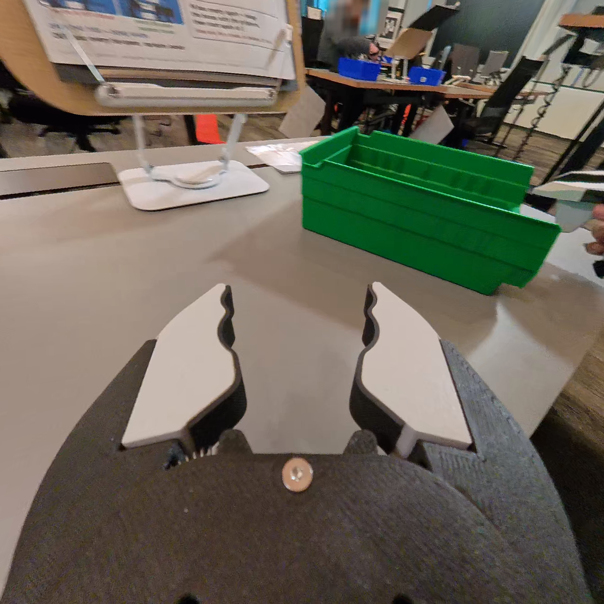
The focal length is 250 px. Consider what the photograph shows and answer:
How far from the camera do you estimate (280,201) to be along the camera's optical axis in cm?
44.1

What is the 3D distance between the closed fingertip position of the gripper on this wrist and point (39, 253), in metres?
0.33

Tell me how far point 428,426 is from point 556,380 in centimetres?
27.4

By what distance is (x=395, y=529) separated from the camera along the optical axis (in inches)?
1.69

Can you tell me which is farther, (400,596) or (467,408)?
(467,408)

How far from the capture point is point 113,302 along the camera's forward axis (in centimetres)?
24.9

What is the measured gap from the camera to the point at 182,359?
0.264 feet

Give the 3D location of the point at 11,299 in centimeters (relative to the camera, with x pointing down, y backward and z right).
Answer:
(-0.2, -23.8, -27.3)

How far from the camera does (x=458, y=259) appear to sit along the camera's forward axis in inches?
11.73

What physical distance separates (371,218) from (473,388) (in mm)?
280

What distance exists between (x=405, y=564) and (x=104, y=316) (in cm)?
28.2

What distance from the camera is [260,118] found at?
12.722 feet

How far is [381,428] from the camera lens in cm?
6.8

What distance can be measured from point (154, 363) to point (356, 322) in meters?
0.21

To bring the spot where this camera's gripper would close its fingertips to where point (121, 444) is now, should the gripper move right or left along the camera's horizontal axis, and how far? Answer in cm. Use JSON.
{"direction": "left", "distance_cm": 4.0}

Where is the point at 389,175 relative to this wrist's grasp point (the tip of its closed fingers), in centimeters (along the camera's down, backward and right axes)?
(-21.5, -30.5, 15.8)

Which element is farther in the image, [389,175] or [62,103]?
[389,175]

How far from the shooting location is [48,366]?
19.8 centimetres

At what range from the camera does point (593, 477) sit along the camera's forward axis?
0.791 feet

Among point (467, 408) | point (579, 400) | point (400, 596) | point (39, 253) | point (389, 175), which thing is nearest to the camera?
point (400, 596)

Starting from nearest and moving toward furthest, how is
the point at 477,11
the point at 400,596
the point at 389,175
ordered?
the point at 400,596 → the point at 389,175 → the point at 477,11

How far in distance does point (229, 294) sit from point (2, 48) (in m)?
0.34

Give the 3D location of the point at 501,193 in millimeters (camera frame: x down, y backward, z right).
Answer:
(-168, -395, 310)

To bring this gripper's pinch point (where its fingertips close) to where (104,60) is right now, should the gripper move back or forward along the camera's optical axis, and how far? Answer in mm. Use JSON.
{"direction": "forward", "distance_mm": 114}

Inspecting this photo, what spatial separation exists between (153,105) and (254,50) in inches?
6.01

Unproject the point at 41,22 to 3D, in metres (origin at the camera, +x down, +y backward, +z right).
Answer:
(-0.256, -0.232, -0.238)

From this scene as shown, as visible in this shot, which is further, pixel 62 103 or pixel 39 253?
pixel 39 253
